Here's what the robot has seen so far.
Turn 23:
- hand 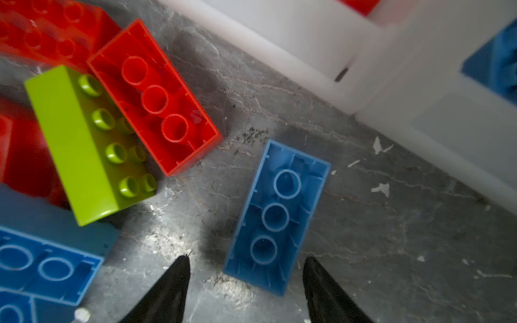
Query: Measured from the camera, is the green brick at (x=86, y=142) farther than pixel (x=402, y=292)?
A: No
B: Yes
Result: A
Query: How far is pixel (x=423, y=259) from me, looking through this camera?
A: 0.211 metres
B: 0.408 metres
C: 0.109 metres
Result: C
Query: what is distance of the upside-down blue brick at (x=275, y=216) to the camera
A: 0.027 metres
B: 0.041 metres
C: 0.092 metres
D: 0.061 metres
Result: C
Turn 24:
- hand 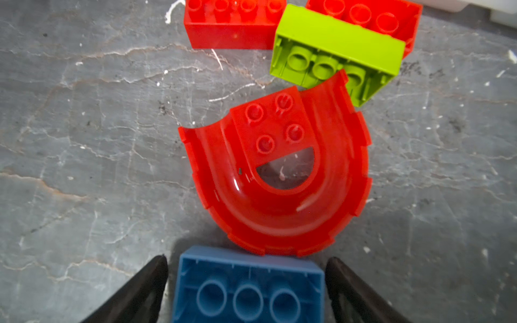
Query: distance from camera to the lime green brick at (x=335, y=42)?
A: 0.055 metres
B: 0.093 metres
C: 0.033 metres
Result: B
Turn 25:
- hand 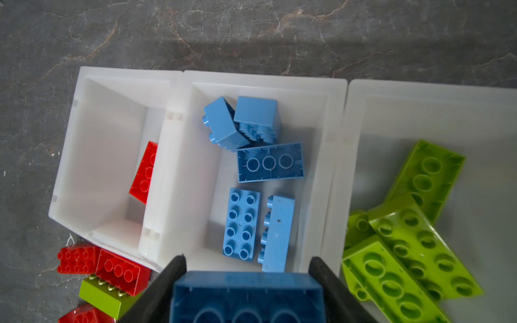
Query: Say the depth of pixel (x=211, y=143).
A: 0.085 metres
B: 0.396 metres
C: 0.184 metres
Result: C
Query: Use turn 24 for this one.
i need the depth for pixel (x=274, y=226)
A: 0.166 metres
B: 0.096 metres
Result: B
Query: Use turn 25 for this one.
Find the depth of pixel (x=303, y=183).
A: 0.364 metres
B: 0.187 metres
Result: B
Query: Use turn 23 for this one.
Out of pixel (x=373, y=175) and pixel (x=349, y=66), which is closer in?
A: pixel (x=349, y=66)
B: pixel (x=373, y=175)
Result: A
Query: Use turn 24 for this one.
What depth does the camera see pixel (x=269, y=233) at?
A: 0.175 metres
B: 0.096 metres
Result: B
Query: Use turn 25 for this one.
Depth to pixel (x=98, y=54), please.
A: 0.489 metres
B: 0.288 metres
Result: B
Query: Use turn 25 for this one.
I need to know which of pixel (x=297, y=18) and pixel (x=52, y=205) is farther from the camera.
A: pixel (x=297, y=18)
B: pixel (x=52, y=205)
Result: A
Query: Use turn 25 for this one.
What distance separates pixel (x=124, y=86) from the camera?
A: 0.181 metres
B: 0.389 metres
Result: A
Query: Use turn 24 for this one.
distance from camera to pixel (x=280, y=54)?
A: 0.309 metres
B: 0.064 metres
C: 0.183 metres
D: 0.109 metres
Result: D
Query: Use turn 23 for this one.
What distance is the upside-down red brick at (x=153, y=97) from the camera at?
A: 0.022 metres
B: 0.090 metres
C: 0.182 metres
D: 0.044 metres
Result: B
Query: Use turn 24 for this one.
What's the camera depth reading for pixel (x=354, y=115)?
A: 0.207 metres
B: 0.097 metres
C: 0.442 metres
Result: B
